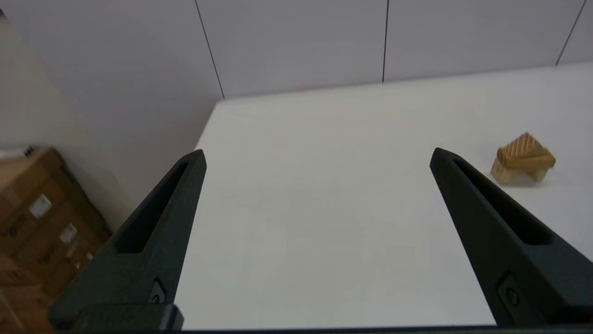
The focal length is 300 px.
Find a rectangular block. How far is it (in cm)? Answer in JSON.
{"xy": [528, 160], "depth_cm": 40.7}
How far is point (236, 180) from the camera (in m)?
0.51
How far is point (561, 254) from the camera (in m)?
0.07
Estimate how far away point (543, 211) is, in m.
0.39
